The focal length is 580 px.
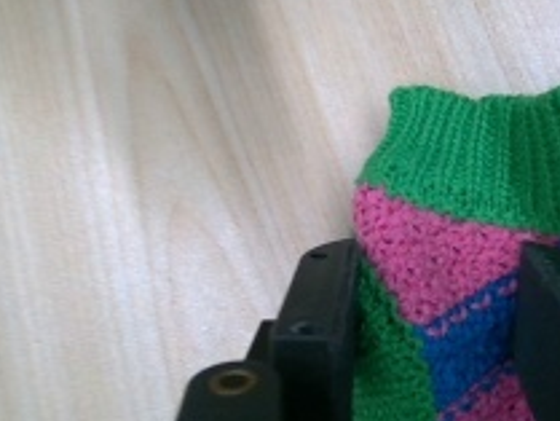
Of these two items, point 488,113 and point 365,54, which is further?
point 365,54

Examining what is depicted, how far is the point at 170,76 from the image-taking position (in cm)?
14.7

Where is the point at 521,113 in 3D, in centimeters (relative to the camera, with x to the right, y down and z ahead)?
(4.2, -1.7, 9.6)

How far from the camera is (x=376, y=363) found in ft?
0.292

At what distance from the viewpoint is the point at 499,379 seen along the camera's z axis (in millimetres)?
85

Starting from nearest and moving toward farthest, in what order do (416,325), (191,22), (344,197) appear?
(416,325), (344,197), (191,22)

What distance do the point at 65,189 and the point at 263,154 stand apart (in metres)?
0.048

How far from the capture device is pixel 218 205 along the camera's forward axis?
0.136 metres

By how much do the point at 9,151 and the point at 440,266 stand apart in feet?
0.366

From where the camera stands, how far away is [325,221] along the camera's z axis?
12.8 centimetres

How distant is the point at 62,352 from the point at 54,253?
0.023 meters

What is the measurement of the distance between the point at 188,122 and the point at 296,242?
0.129 ft

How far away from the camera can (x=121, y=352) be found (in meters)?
0.133

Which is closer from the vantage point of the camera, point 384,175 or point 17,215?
point 384,175

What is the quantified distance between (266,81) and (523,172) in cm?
6.8

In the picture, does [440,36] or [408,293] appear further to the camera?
[440,36]

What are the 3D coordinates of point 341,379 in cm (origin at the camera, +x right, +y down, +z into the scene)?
(0.8, 2.1, 7.2)

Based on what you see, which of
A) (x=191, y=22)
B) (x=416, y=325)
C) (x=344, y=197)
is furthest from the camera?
(x=191, y=22)

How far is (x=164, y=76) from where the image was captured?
14.7cm

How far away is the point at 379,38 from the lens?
0.443ft

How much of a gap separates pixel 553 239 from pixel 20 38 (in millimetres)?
138

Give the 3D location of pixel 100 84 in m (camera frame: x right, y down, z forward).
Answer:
(-0.042, -0.030, 0.151)

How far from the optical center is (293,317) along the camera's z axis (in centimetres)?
7.3
